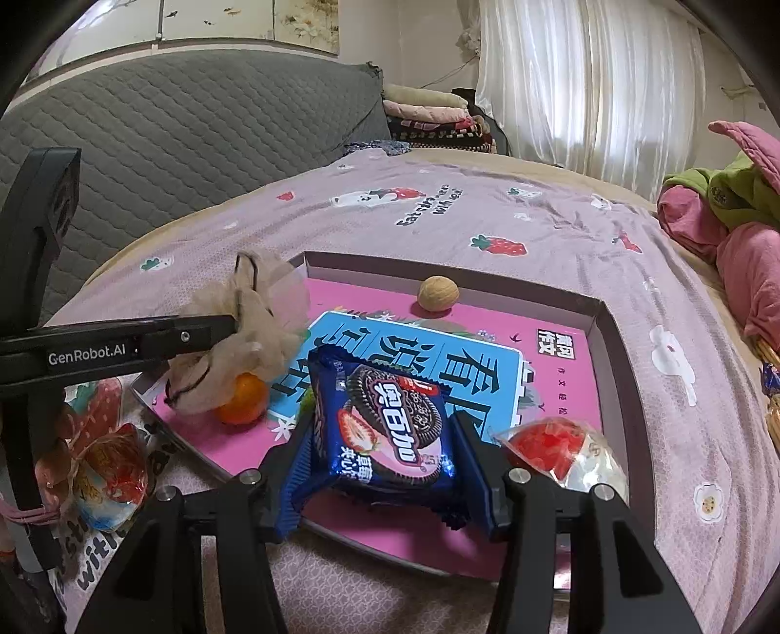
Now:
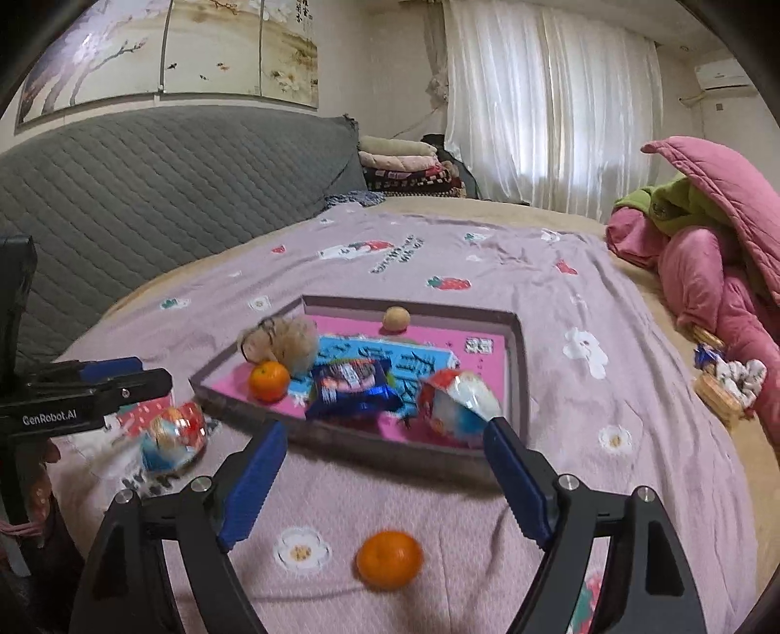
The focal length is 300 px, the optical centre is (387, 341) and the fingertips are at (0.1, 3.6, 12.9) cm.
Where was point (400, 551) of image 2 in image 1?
out of view
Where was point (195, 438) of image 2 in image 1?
[132, 487]
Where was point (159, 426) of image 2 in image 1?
[82, 470]
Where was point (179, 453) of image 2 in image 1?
[112, 510]
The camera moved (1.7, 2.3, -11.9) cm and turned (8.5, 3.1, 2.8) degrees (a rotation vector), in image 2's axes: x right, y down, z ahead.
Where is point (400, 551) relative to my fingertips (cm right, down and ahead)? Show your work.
In image 1: out of view, so can't triangulate
Depth ≈ 13.2 cm
Right of the camera ≈ 0.7 cm
Down from the camera ≈ 11.2 cm
Offset = (right, down, depth) − fingertips = (0.7, 11.2, 13.2) − (0.1, 3.6, 12.9) = (0.6, 7.6, 0.3) cm
Would closing now pinch that exact spot? no
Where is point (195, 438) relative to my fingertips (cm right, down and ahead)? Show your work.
In image 1: (132, 487)
Lens distortion: too large to triangulate
Depth ≈ 20.0 cm
Right of the camera ≈ -15.8 cm
Down from the camera ≈ 8.0 cm
Offset = (right, down, depth) − fingertips = (-15.8, 8.0, 20.0) − (0.1, 3.6, 12.9) = (-15.9, 4.4, 7.1) cm
Would closing now pinch that exact spot? no
